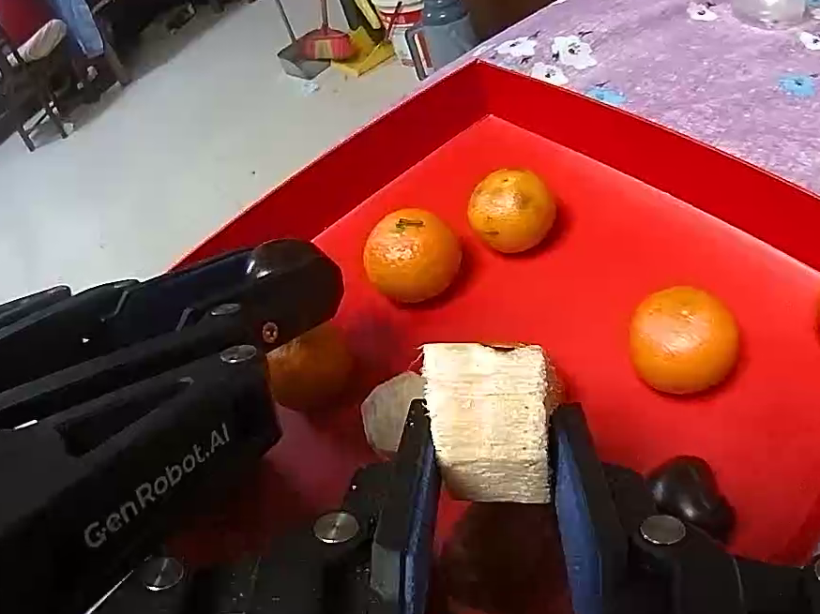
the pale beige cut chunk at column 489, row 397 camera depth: 10.7 cm
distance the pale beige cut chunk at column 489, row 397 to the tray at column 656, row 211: 14.5 cm
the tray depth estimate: 22.6 cm
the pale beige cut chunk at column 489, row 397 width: 2.2 cm
